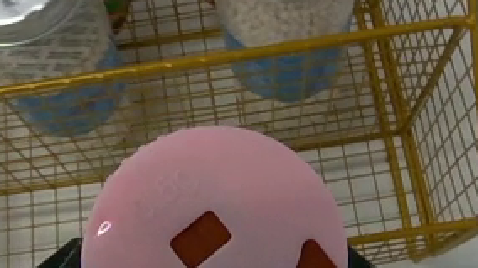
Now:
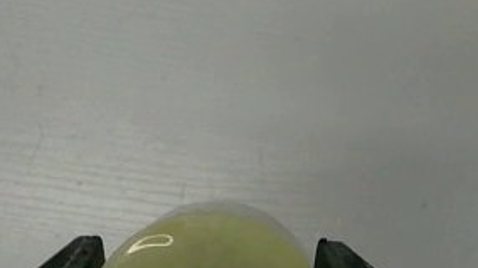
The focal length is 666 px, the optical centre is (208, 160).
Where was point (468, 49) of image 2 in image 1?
out of view
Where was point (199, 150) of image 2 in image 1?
out of view
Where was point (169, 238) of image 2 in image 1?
moved
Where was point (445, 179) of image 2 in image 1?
out of view
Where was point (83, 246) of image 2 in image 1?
on the gripper
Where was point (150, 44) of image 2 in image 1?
out of view
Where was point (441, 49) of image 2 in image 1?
out of view
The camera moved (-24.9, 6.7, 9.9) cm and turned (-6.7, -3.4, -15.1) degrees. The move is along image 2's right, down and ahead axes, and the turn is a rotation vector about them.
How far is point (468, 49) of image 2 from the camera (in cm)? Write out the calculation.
Same point in image 1: out of view, so can't triangulate
Depth by eye ~ 28.8 cm
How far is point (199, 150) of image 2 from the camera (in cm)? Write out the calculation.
Same point in image 1: out of view, so can't triangulate
Depth by eye ~ 28.5 cm
